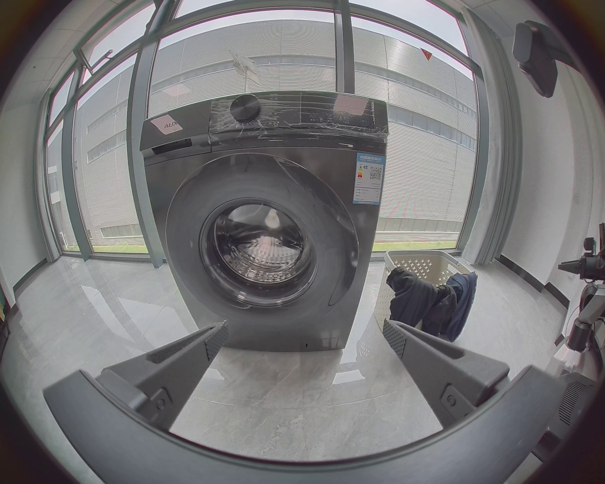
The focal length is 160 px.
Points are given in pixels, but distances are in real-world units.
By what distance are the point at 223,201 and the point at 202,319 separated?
1.494ft

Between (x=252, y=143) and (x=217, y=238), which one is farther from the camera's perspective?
(x=217, y=238)

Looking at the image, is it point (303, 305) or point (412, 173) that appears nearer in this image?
point (303, 305)

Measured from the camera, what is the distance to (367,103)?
260mm

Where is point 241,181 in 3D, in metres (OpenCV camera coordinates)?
(-0.121, -0.119, 0.303)

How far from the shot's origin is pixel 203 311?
48.6cm

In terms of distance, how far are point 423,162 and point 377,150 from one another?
3.889 ft

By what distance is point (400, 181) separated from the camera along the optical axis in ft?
3.639

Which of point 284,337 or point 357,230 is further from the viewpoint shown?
point 284,337

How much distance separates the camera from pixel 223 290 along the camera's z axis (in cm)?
44.6

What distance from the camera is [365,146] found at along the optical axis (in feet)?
0.975

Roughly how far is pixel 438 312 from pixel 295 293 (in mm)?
532

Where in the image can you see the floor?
(284, 404)

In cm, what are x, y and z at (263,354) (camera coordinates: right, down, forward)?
(-15.8, 46.5, 58.7)

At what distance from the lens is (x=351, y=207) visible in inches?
13.93

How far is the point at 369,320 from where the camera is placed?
749 millimetres

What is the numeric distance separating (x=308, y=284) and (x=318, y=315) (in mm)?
137

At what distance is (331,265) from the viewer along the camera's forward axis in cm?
39.7

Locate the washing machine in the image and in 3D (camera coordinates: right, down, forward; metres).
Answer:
(265, 189), at (-0.073, -0.103, 0.313)
